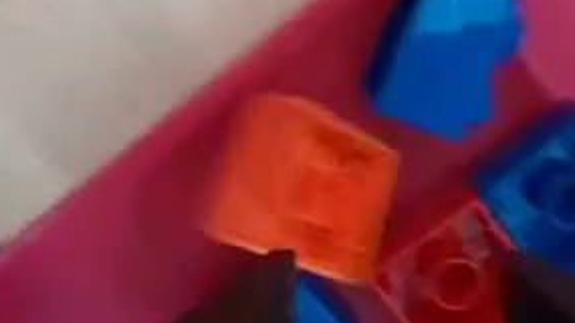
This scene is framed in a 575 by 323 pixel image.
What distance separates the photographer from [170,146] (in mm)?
161

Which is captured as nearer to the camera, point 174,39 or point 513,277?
point 513,277

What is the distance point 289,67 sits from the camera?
15.6cm

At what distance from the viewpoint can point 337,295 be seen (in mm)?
170

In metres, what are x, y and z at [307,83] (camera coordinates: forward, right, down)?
(0.157, 0.005, -0.019)

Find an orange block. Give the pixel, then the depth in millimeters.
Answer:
(301, 188), 129 millimeters

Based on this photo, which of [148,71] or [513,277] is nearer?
[513,277]

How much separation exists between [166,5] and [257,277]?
8.7 centimetres

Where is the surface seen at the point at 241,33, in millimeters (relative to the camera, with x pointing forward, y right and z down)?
(158, -11, -31)

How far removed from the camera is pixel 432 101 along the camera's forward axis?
5.40 inches

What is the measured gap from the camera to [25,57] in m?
0.161

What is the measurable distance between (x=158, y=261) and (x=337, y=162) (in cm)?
6.3

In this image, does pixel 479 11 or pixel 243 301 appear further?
pixel 479 11

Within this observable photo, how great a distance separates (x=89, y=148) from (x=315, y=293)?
6.7 cm

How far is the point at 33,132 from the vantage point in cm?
16.6

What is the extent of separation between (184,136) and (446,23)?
2.67 inches

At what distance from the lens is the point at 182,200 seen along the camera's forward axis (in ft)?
0.544

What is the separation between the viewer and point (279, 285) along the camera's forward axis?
0.299 ft

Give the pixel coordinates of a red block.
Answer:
(450, 289)
